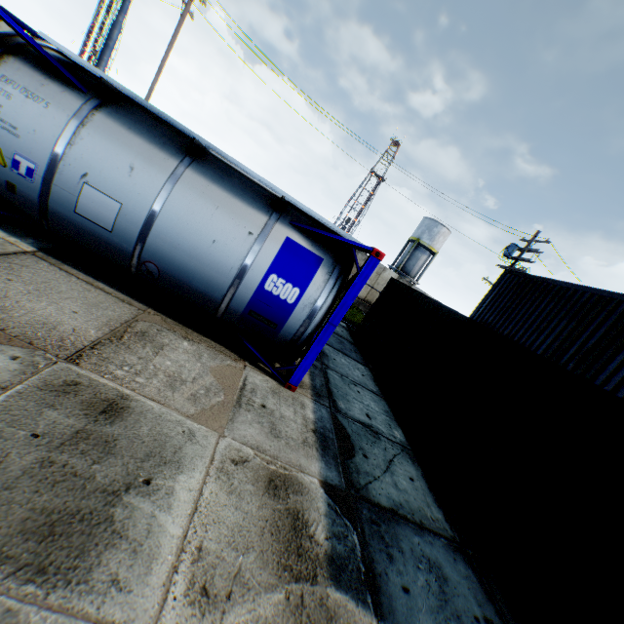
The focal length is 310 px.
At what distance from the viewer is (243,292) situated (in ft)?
17.6

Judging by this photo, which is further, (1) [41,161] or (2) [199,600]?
(1) [41,161]

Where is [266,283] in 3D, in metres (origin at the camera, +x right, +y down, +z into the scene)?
(-0.78, -0.49, 5.34)

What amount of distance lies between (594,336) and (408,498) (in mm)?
8281

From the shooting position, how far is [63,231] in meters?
5.16

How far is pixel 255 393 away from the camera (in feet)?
16.8

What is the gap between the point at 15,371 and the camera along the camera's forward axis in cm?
304

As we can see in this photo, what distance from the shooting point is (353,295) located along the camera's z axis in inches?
215

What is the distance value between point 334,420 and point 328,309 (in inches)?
82.4

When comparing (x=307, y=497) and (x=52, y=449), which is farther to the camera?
(x=307, y=497)

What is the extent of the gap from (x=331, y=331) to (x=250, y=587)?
372 cm

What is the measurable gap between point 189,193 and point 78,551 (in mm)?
4537

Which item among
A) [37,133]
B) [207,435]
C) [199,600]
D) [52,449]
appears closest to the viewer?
[199,600]

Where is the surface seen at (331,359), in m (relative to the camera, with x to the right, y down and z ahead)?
(0.54, 1.35, 8.93)

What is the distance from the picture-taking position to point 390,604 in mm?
3102

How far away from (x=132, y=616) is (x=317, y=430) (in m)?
3.42

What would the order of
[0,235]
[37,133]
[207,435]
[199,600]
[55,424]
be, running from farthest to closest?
[0,235] > [37,133] > [207,435] > [55,424] > [199,600]

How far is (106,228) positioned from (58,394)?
298 centimetres

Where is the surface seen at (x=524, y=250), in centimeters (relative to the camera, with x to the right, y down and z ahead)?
(1237, -361, 1820)

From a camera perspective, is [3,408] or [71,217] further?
[71,217]

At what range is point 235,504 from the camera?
312 centimetres

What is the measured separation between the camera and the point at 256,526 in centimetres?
303

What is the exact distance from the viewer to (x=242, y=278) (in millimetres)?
5293
